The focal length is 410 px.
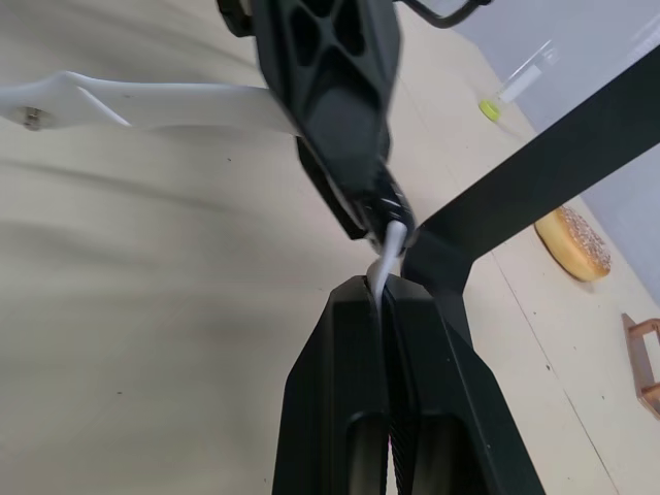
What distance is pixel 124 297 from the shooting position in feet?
0.47

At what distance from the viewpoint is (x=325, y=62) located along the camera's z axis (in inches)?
2.62

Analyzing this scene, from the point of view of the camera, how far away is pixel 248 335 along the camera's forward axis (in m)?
0.16

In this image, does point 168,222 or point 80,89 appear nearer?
point 80,89

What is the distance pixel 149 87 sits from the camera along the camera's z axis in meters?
0.09

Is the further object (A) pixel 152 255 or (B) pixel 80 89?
(A) pixel 152 255

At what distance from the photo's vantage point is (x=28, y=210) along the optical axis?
14.3 cm

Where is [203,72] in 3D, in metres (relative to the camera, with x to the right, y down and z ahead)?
(-0.077, -0.105, 0.248)

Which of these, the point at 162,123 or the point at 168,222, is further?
the point at 168,222

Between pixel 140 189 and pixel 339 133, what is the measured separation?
0.13 m

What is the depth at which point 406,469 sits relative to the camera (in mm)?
66

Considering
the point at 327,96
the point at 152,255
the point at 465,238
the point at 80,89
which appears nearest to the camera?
the point at 327,96

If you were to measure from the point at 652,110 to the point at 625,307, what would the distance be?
0.39 metres

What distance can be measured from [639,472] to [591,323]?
13.6 centimetres

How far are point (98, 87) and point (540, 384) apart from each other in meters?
0.30

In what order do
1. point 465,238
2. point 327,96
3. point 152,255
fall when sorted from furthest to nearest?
point 465,238, point 152,255, point 327,96

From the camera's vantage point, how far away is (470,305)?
0.907 ft

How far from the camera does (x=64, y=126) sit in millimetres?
102

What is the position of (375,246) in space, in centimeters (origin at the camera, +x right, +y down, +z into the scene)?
(1.0, 0.1, 8.7)

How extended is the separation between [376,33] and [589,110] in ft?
0.51

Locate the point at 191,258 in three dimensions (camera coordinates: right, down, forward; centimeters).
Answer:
(-5.8, 0.6, 16.9)

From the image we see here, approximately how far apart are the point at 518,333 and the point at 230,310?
22.0 centimetres

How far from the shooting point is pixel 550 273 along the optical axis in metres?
0.39
